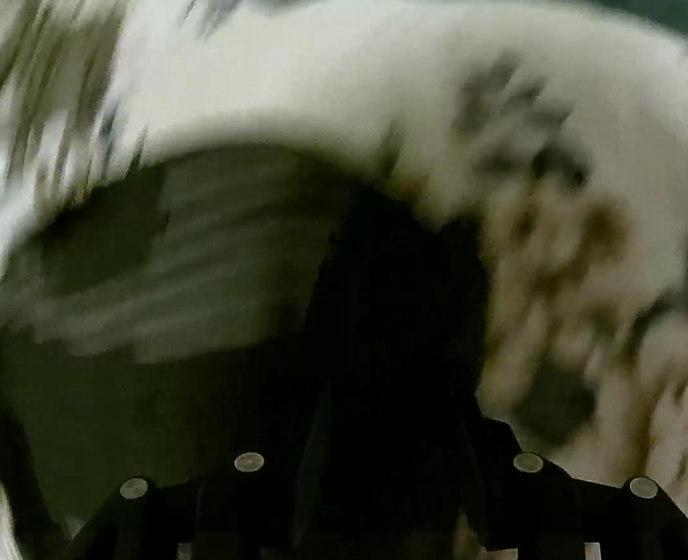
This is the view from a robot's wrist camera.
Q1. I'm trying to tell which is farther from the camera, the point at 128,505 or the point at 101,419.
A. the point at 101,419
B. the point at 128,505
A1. A.

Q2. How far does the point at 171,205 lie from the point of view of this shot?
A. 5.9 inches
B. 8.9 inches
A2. A.

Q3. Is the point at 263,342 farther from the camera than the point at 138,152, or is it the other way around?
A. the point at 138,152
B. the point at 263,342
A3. A.

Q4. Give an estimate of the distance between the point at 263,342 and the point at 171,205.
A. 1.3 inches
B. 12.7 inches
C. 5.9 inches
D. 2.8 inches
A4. D.

